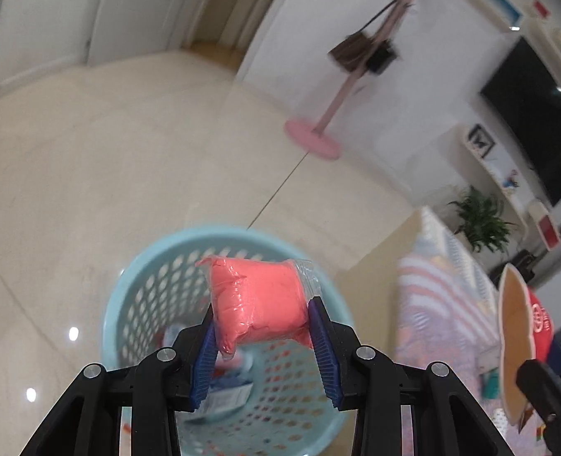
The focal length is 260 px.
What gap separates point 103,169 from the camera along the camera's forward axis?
650 millimetres

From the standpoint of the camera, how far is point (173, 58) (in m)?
1.51

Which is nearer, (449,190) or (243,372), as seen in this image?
(243,372)

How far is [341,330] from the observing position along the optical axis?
3.52 inches

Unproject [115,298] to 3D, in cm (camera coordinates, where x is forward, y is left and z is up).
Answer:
(18.2, 14.3, -6.0)

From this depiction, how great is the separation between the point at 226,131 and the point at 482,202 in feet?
5.10

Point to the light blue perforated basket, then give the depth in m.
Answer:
(143, 284), 0.230 m

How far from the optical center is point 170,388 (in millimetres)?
61

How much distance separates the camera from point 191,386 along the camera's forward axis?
62 millimetres

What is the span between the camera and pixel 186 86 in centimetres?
125.1

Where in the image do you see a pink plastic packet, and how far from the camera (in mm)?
[261,305], 101 mm

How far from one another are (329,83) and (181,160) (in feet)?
3.64

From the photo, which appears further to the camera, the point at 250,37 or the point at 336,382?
the point at 250,37

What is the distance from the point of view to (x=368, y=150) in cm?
158.0

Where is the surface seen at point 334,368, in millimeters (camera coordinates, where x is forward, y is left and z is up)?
(71, -18, -44)

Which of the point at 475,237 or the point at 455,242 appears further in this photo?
the point at 475,237

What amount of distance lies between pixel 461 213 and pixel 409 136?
0.61 metres

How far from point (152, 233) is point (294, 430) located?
57.0cm

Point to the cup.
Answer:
(524, 334)

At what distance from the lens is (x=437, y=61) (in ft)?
3.47
